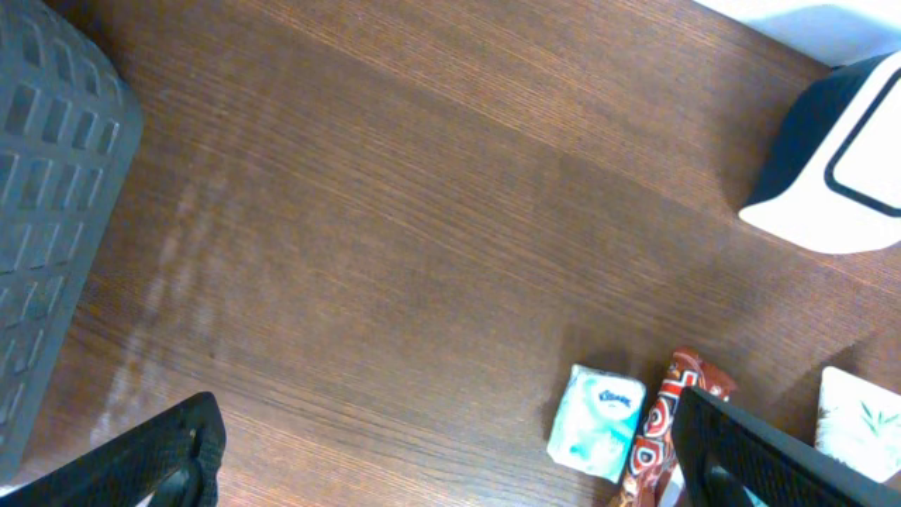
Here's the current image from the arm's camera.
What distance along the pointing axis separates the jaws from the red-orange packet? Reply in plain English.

The red-orange packet: 16.4 cm.

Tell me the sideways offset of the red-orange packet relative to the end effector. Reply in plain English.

14.9 cm right, approximately.

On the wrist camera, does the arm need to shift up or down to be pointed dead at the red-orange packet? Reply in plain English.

Down, in the image.

